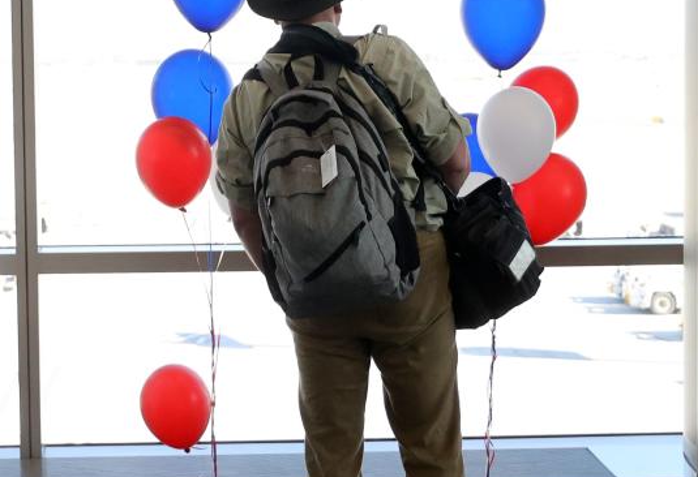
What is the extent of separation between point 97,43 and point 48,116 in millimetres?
313

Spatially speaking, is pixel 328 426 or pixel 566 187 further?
pixel 566 187

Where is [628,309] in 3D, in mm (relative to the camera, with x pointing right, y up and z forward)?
(1032, -263, 4872)

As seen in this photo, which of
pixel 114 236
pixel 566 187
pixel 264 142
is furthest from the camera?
pixel 114 236

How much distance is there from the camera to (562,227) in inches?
149

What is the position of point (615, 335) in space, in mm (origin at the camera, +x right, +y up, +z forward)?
(992, -362, 4910)

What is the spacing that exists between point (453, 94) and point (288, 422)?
137cm

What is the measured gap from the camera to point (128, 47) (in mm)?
4812

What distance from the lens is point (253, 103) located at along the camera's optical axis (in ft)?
9.86

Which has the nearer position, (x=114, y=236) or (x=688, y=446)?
(x=688, y=446)

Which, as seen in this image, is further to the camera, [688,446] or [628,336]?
[628,336]

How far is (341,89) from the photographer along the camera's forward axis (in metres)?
2.93

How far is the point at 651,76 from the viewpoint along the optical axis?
4.86 meters

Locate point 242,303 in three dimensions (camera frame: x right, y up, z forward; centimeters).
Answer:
(-39, -23, 482)

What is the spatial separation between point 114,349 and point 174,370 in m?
1.04

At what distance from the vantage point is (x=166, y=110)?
3803mm

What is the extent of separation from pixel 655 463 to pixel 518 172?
1531mm

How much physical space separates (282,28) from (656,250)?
7.22 ft

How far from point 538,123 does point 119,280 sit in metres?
1.89

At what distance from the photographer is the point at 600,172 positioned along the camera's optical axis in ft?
16.1

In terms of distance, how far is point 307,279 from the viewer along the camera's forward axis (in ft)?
9.22

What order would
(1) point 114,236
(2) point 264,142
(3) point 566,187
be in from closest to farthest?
(2) point 264,142 → (3) point 566,187 → (1) point 114,236

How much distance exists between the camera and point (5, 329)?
480 centimetres
